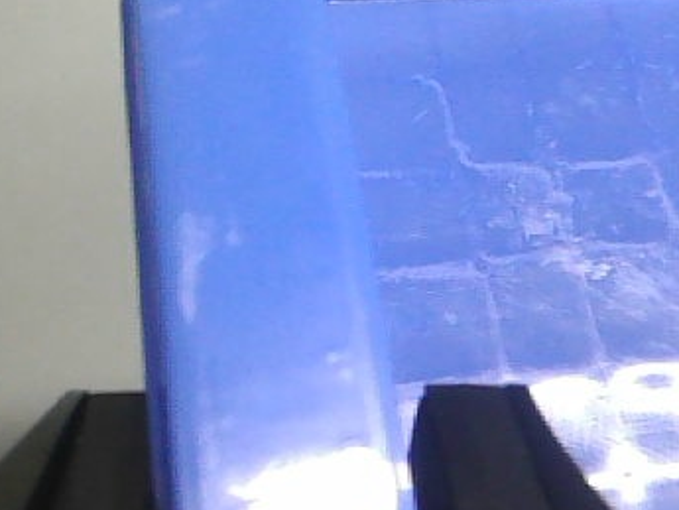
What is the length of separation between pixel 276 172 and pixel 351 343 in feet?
0.06

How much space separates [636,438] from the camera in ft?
0.92

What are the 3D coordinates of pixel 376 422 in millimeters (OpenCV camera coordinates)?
(3, 14, 83)

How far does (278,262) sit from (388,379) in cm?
1.4

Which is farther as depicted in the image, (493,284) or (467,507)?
(493,284)

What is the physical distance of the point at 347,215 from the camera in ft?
0.29

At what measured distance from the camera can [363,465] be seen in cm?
8.2

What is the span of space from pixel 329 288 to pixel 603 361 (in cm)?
21.3

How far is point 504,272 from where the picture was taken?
0.29 m

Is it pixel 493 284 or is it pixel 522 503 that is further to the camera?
pixel 493 284

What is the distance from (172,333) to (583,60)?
0.851 ft

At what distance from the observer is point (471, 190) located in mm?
287

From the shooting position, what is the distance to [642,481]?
28.0cm

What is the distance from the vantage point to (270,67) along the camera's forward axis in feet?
0.31

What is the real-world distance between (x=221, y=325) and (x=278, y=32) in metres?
0.03

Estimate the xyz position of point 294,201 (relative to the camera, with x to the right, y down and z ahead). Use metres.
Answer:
(-0.004, -0.005, 0.089)

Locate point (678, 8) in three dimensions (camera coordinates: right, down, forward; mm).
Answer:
(112, -82, 326)

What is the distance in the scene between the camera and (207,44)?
93mm

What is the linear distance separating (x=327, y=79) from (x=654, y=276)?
0.708 ft

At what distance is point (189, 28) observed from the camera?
9.3 cm

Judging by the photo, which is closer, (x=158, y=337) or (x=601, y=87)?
(x=158, y=337)
